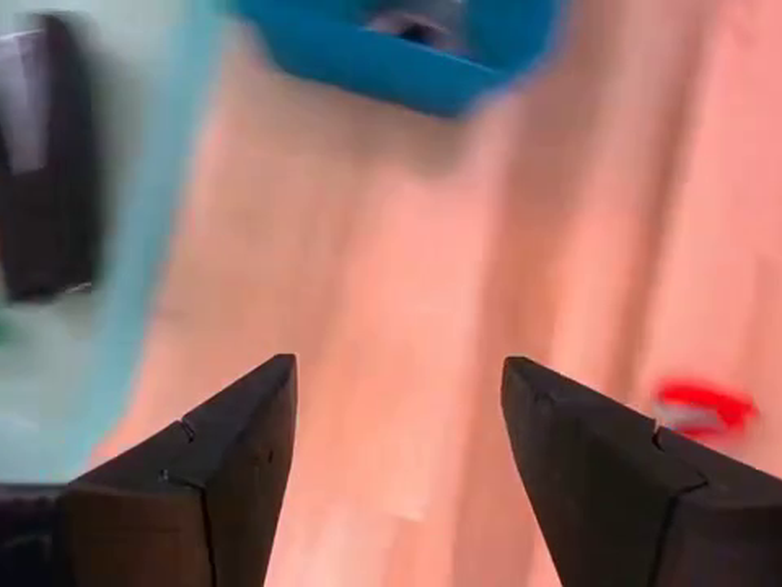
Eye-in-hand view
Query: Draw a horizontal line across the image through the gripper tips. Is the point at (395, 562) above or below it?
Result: Below
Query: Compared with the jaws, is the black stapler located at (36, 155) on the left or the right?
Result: Left
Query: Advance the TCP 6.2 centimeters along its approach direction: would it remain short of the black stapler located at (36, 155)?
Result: Yes
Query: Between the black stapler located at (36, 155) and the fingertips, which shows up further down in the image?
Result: The fingertips
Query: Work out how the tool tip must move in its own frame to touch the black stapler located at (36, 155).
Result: 14.1 centimeters left, then 3.7 centimeters up, then 12.3 centimeters forward
